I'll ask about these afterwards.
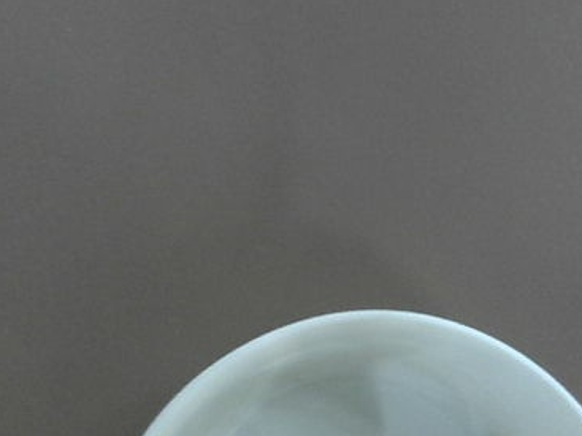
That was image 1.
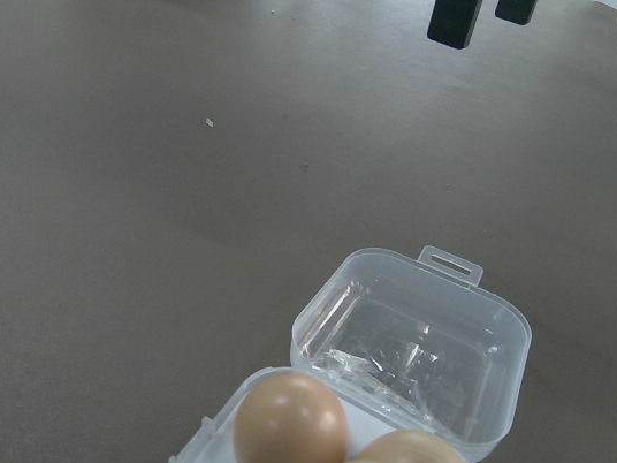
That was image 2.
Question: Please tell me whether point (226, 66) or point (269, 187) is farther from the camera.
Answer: point (226, 66)

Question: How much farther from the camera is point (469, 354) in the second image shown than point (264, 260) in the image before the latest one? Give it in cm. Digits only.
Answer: 7.2

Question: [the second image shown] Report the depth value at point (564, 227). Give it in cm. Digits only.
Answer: 38.7

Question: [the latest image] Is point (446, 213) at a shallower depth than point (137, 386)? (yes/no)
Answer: no

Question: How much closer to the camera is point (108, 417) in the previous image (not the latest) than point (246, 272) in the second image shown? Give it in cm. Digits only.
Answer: 11.0

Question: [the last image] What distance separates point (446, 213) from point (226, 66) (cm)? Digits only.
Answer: 26.9

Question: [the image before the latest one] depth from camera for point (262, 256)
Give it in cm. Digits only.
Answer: 20.9

